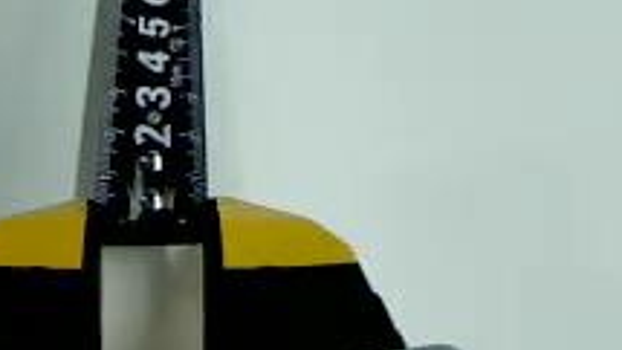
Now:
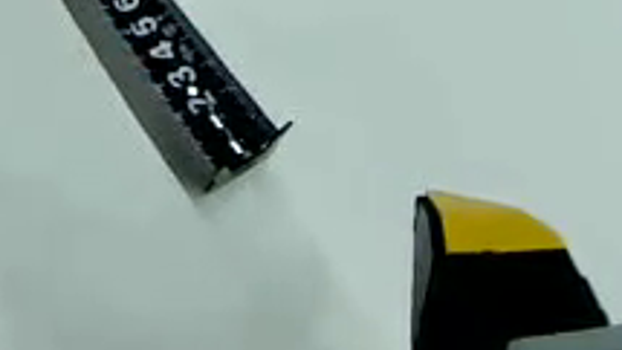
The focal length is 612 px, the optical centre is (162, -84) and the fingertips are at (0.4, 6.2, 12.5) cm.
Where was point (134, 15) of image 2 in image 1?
[152, 12]
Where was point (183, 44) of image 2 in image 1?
[179, 65]
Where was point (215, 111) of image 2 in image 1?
[161, 152]
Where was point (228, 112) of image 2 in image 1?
[171, 160]
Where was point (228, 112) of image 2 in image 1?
[171, 160]
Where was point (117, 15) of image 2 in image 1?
[133, 2]
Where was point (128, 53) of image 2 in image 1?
[114, 43]
